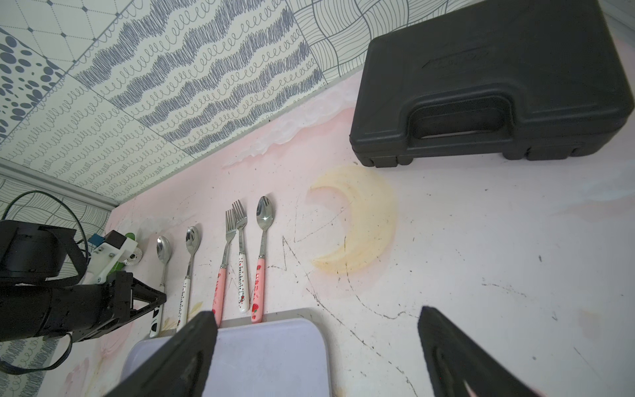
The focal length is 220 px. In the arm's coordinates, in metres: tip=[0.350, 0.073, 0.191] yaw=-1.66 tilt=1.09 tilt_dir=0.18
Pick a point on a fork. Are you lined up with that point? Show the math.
Fork: at (241, 215)
Going straight down, the gripper lands at: (394, 337)
Gap right in the image: about -0.243 m
Gap up in the image: about 0.181 m
Image right, in the arm's axes = (cos(yaw), sin(yaw)) = (cos(-1.66), sin(-1.66)) = (-0.089, -0.996)
Image up, in the arm's axes = (-sin(yaw), cos(yaw)) = (0.996, -0.089)
Move = gap right * image right + gap up * image up = -0.243 * (-0.089, -0.996) + 0.181 * (0.996, -0.089) = (0.202, 0.226) m
New position = tip + move = (0.350, 0.073) + (0.202, 0.226) = (0.552, 0.299) m
Length of the move = sqrt(0.202^2 + 0.226^2) = 0.303 m
Lined up (within 0.02 m)? 0.303 >= 0.02, so no
